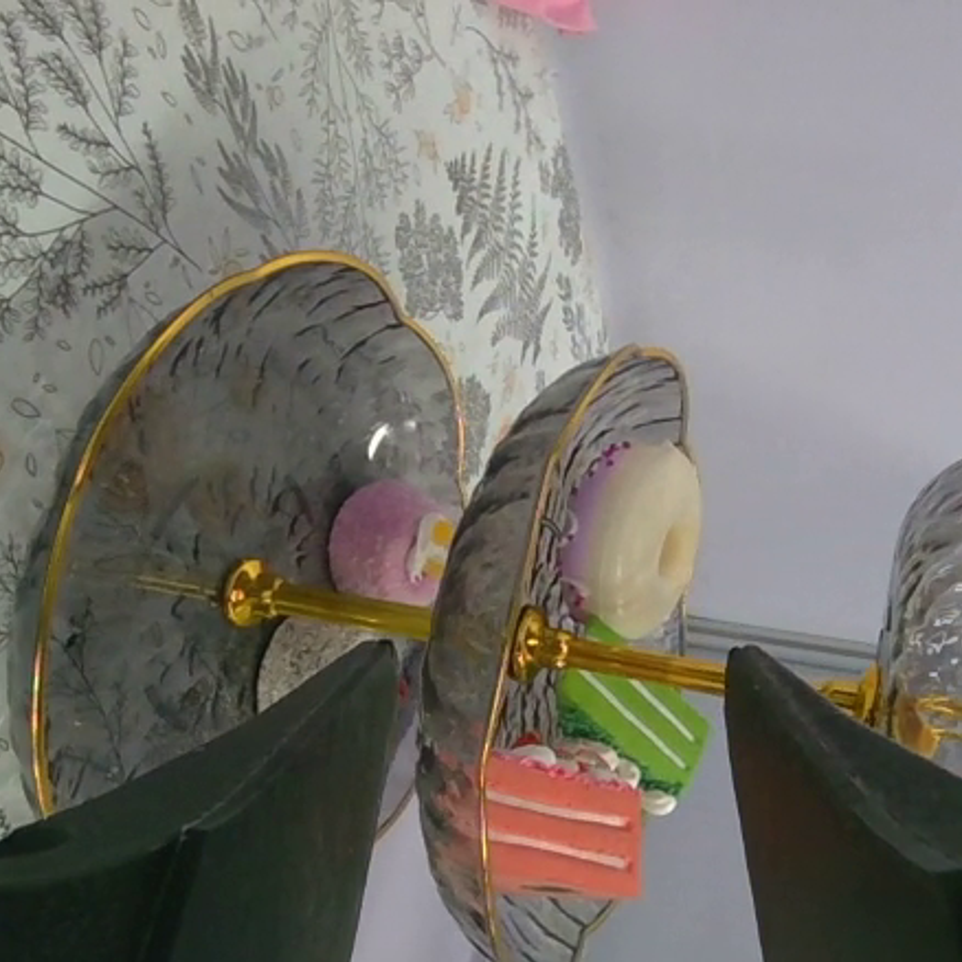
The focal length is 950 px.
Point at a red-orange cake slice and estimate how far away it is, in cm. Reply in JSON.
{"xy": [561, 811], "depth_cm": 26.3}
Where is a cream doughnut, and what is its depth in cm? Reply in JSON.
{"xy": [631, 550], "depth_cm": 30.3}
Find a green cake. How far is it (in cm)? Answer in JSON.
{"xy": [620, 712], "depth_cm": 31.2}
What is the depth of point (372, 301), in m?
0.345
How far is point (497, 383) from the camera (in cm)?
53.0
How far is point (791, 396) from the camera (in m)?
0.749
